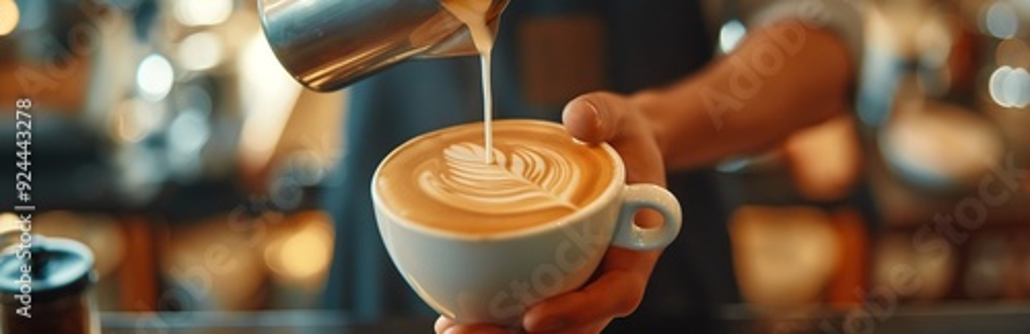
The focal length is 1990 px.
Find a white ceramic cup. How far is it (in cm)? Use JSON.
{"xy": [522, 252], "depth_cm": 85.8}
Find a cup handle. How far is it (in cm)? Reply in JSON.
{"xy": [649, 234], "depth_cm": 89.5}
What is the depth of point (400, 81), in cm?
129.9
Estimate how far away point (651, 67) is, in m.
1.328
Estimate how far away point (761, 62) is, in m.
1.299
